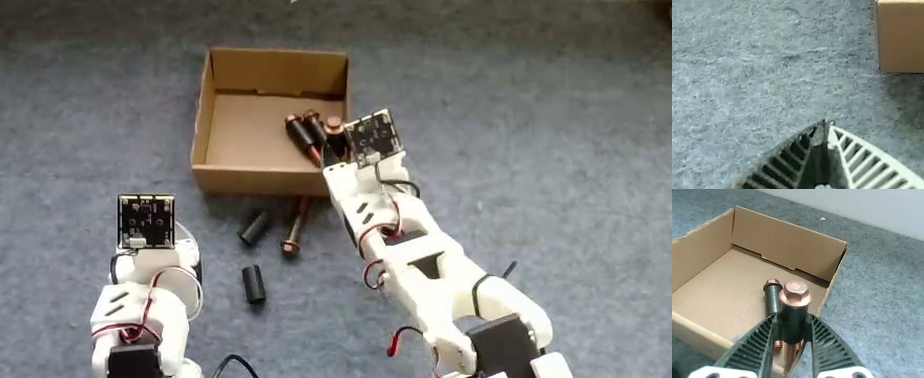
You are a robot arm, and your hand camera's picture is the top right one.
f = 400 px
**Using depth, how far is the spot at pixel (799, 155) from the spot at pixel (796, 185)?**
1.5cm

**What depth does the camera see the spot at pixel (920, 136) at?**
18.3cm

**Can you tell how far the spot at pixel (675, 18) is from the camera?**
25.2cm

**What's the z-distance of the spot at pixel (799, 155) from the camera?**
11.8cm

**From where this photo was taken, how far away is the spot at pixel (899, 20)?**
15.6cm

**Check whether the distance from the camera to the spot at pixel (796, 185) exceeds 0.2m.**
nope

